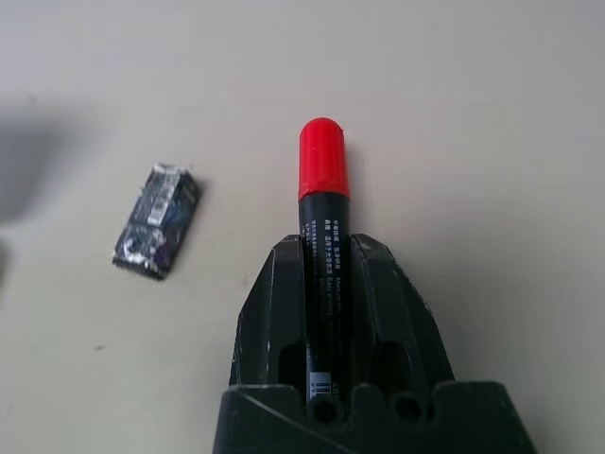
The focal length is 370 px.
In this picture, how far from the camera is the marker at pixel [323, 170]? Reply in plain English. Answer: It's roughly 4.8 inches from the lens.
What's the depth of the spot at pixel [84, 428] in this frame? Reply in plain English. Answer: Maybe 4.8 inches.
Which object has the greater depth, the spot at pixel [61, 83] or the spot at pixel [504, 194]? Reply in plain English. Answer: I think the spot at pixel [61, 83].
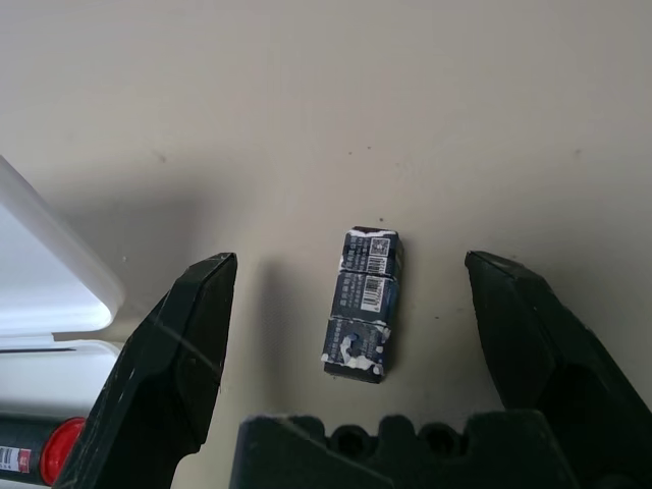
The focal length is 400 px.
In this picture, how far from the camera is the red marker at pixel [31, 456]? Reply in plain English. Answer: It's roughly 4.3 inches from the lens.
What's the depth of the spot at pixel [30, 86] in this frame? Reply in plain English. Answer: Maybe 8.0 inches.
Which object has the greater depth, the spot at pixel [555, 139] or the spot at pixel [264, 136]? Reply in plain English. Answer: I think the spot at pixel [264, 136].
